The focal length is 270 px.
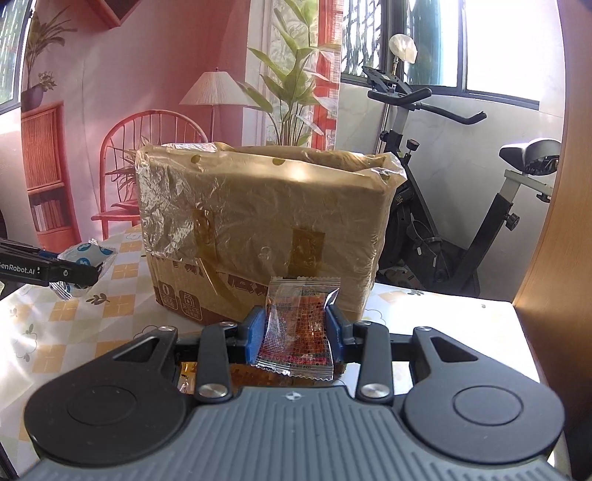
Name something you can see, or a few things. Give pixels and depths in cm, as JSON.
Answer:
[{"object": "exercise bike", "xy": [488, 237], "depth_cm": 72.9}, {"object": "cardboard box", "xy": [259, 222], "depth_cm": 24.6}]

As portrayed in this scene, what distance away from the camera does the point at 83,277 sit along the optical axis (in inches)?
7.03

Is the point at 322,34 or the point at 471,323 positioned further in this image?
the point at 322,34

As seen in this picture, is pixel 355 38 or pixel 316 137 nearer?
pixel 316 137

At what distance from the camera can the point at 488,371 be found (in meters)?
0.05

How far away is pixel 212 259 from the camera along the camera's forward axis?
28.5 cm

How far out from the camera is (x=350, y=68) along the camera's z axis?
1.40 m

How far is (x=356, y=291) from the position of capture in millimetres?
237

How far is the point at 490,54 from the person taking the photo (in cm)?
83.0

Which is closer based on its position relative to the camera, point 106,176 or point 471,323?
point 471,323

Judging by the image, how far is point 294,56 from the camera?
844 millimetres

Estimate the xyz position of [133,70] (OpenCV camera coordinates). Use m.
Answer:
(-0.517, -0.560, 0.648)

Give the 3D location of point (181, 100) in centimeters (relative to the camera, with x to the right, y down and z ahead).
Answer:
(-36.8, -47.5, 76.7)

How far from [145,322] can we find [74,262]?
0.646 ft

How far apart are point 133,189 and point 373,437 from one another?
1.00 metres

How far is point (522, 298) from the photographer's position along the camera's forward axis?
384 millimetres

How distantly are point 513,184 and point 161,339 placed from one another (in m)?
0.91

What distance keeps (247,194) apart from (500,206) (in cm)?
80.3
